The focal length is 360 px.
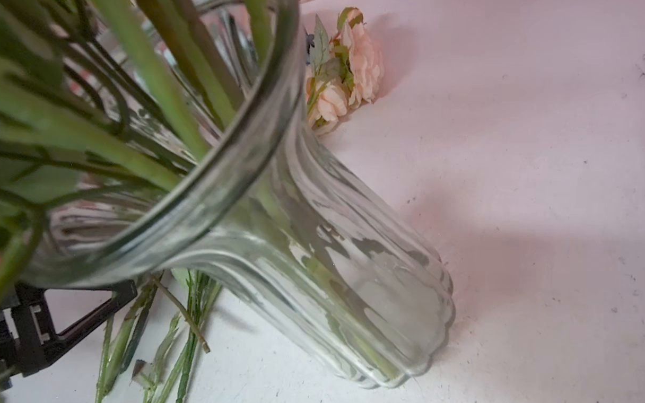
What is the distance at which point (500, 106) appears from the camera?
0.983 ft

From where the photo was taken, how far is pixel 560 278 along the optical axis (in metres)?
0.214

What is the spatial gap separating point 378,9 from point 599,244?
1.177 feet

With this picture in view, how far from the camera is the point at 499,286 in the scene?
230 mm

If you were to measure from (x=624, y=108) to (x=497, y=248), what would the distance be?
13.8 centimetres

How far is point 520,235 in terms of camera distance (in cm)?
24.0

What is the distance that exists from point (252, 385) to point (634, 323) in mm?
269

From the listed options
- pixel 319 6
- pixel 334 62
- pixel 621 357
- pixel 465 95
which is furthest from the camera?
pixel 319 6

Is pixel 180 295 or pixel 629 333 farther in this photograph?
pixel 180 295

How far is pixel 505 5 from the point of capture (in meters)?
0.355

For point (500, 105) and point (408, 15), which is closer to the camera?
point (500, 105)

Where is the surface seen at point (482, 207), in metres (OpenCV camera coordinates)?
(0.124, 0.005, 0.263)

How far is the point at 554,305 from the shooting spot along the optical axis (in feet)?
0.685

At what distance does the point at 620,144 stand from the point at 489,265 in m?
0.125

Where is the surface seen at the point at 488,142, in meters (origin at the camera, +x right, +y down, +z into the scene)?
(0.139, -0.046, 0.289)

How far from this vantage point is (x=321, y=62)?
352 mm

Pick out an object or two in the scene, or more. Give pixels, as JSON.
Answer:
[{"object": "clear vase", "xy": [314, 256]}]

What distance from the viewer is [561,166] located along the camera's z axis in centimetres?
25.0
